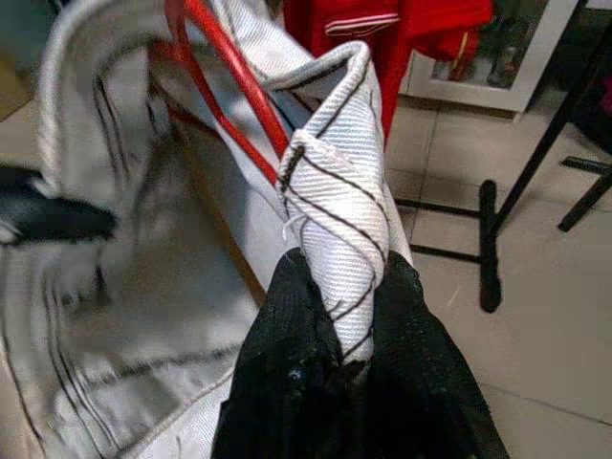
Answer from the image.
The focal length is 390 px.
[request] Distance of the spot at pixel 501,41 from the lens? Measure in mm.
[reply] Maybe 1016 mm.
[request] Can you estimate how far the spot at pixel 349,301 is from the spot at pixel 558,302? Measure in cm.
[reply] Best guess: 97.6 cm.
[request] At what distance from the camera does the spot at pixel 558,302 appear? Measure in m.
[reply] Depth: 0.851 m.
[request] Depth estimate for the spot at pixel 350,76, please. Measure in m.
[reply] Roughly 0.066 m from the viewpoint.
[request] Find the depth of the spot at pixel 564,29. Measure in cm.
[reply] About 91.7 cm.
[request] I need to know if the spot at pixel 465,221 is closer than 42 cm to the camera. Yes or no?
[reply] no
